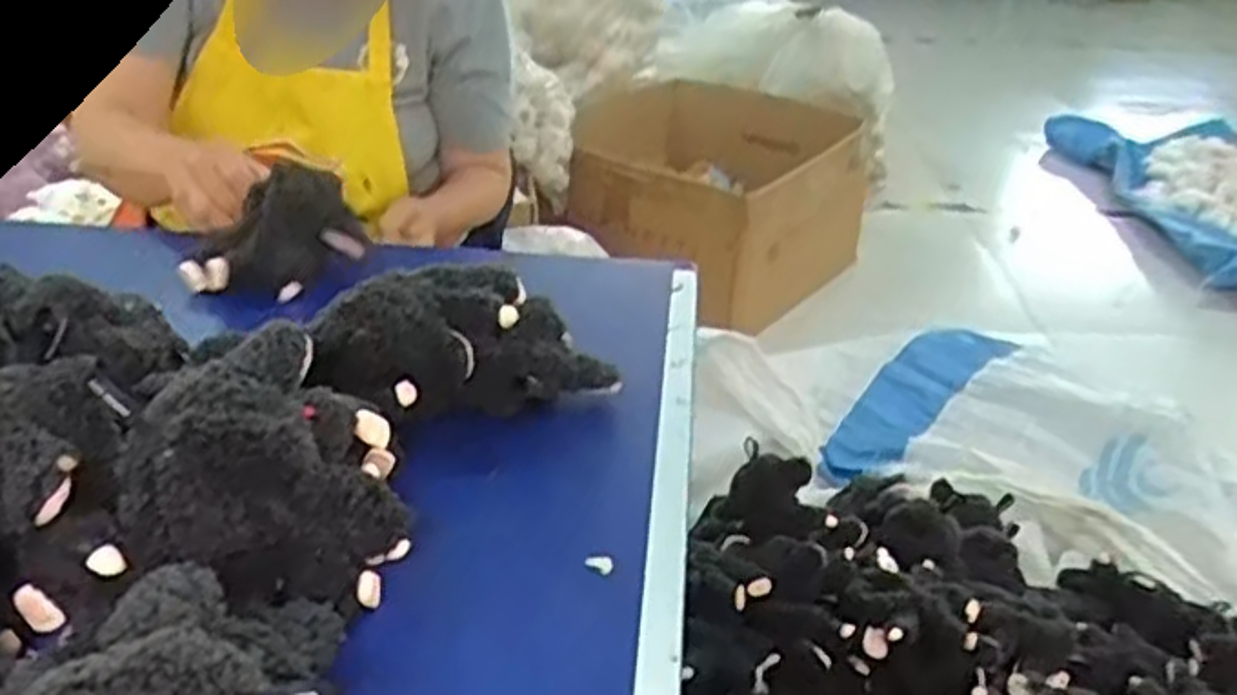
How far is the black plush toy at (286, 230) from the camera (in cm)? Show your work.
Edges: (195, 292), (320, 169)
True span: about 13.0 cm
Apparent span = sqrt((320 - 195)^2 + (292 - 169)^2) = 175 px
Focal length: about 1050 px
Distance = focal length * true span / apparent span = 1050 * 13.0 / 175 = 78.0 cm
